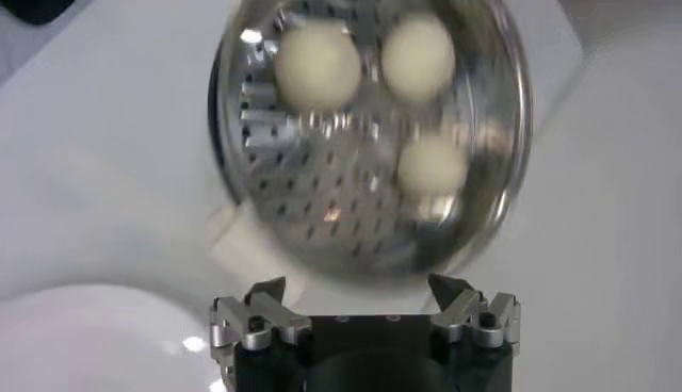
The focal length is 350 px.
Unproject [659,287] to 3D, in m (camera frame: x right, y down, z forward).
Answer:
(0.554, 0.148, 0.610)

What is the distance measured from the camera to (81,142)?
0.376 meters

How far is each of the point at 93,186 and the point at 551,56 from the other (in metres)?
0.771

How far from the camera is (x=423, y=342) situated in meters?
0.149

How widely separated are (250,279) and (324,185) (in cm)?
11.5

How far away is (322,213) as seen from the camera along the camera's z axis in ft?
1.109

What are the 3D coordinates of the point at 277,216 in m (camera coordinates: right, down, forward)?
(-0.060, 0.013, 0.320)

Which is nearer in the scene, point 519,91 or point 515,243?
point 519,91

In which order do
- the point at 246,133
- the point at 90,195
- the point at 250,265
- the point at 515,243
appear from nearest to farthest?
the point at 250,265 → the point at 246,133 → the point at 90,195 → the point at 515,243

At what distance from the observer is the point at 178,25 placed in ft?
1.336

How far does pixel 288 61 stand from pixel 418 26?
138 millimetres

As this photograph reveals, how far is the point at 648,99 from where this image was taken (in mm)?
567

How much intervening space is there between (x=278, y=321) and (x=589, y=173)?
1.923 ft

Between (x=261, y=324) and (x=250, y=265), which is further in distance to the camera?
(x=250, y=265)

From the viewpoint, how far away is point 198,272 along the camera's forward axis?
1.421 ft

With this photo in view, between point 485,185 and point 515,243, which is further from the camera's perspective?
point 515,243

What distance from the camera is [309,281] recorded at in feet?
0.932

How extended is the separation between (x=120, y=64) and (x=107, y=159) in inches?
4.20

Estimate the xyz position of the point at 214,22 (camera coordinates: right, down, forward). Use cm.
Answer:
(-15.6, -21.8, 42.2)

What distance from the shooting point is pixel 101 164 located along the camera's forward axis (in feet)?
1.262

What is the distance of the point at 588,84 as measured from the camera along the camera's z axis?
2.134 ft

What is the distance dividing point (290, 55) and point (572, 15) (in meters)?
0.700

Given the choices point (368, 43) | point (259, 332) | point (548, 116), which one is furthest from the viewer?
point (548, 116)
